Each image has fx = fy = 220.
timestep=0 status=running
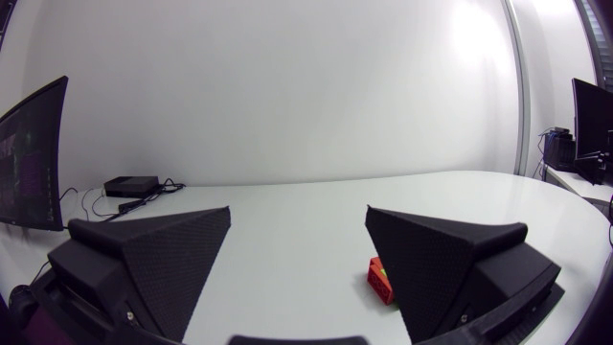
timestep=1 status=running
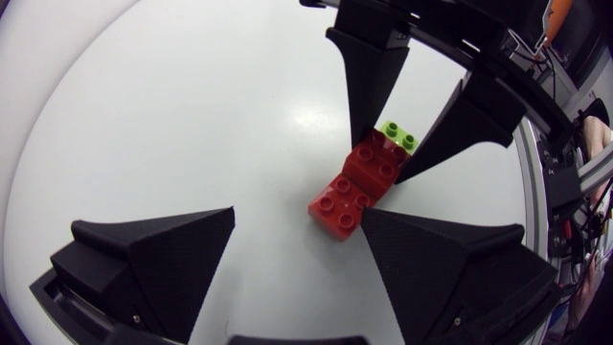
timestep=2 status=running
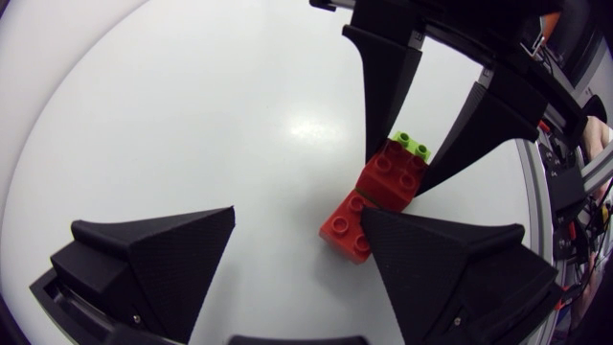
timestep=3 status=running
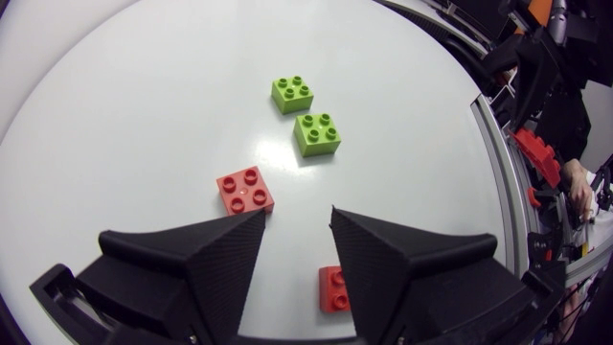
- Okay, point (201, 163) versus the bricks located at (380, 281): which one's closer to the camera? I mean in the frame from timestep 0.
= bricks located at (380, 281)
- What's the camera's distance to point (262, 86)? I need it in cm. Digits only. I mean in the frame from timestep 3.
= 22.6
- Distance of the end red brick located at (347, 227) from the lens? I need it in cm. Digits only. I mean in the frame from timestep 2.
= 11.1
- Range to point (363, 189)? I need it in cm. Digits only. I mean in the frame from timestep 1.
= 12.8
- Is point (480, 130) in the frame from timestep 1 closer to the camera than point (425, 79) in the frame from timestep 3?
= yes
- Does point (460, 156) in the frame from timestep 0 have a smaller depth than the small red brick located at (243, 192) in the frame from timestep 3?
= no
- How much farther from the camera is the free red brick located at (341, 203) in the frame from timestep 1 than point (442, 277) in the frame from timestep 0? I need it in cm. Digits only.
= 8.2
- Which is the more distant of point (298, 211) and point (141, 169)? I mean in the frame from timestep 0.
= point (141, 169)
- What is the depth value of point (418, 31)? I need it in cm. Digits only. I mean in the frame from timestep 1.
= 7.5
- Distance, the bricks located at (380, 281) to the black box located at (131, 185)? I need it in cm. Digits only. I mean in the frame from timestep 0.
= 81.5
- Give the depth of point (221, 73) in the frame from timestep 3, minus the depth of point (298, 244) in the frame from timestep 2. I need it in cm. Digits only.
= 9.0
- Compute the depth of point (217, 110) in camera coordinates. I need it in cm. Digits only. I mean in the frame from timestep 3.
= 19.8
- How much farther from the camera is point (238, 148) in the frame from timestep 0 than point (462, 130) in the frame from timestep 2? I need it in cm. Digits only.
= 68.9
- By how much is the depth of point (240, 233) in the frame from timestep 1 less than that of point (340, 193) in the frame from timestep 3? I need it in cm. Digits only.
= 2.8
